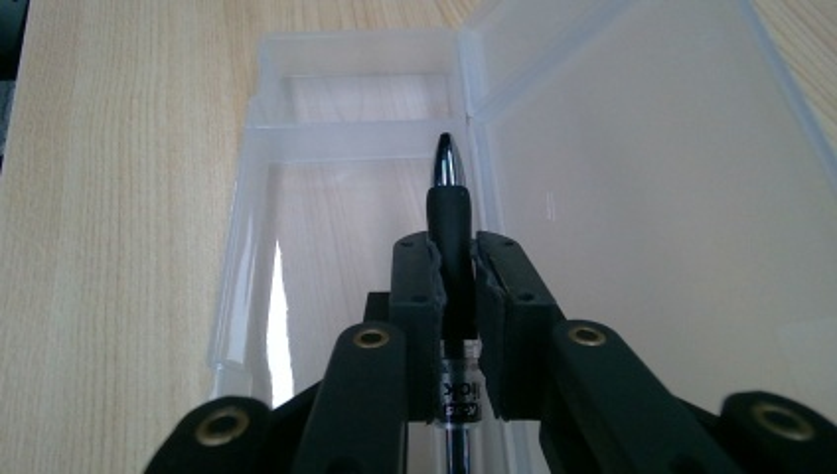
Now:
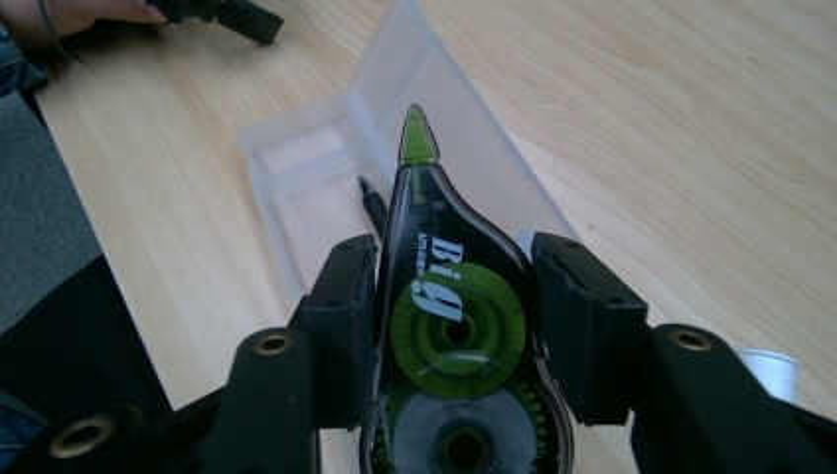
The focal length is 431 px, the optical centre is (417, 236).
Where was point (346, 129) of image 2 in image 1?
[439, 92]
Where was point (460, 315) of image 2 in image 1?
moved
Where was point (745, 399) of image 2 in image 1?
on the gripper
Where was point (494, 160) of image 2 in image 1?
[676, 232]
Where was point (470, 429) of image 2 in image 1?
moved
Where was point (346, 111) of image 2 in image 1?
[449, 65]
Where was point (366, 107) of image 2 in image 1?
[483, 68]
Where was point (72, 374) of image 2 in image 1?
out of view
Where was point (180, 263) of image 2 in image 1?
[98, 217]
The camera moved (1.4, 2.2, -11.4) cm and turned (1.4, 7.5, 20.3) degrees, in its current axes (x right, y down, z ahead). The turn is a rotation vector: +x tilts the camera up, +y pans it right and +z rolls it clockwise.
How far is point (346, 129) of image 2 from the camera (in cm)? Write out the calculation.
Match in image 1: (439, 92)
Lens distortion: small
Corrected for the turn = (439, 92) rotated by (-1.4, -7.5, -20.3) degrees = (334, 113)
Parallax in y = 113 − 129 = -16 px
Pixels from centre = 113 − 236 = -123 px
Depth = (focal length × move down − pixels from centre × move ahead) ÷ parallax = (431 × 2.2 − (-123) × (-11.4)) ÷ (-16) = (948.2 − 1402.2) ÷ (-16) = -454 ÷ (-16) = 28.4 cm
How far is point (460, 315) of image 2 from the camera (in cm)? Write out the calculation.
Match in image 1: it moved, so can't triangulate
Estimated depth ≈ 9.0 cm
